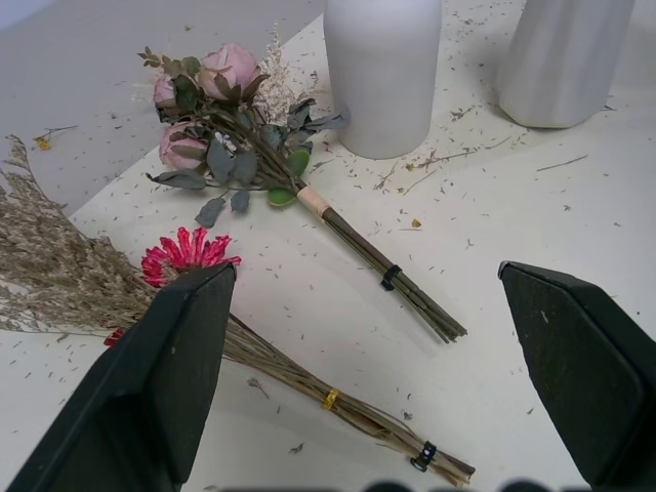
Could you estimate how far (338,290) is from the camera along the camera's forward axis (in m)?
0.239

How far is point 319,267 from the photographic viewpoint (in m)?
0.249

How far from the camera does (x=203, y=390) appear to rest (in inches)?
3.12

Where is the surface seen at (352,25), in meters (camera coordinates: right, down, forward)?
(0.014, -0.132, 0.238)

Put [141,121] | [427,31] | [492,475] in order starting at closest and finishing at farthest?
1. [492,475]
2. [427,31]
3. [141,121]

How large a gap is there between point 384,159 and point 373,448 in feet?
0.618

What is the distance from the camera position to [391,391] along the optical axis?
0.675 ft

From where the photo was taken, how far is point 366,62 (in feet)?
0.828

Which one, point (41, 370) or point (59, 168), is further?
point (59, 168)

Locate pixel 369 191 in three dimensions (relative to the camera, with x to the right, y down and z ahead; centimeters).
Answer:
(2.8, -3.8, 27.7)

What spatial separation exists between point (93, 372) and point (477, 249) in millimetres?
221

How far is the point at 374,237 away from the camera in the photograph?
0.839ft

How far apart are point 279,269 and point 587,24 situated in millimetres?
249

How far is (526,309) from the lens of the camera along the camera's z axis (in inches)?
3.64

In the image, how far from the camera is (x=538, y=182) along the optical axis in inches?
10.33

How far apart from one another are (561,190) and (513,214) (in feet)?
0.124

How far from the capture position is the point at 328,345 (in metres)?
0.222

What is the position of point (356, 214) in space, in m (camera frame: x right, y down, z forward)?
(0.019, -0.022, 0.267)

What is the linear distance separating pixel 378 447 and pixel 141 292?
154 mm

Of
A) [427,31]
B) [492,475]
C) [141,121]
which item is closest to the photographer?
[492,475]

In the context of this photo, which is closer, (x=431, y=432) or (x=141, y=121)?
(x=431, y=432)

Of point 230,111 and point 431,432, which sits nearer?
point 431,432

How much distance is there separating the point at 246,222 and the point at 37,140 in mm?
230
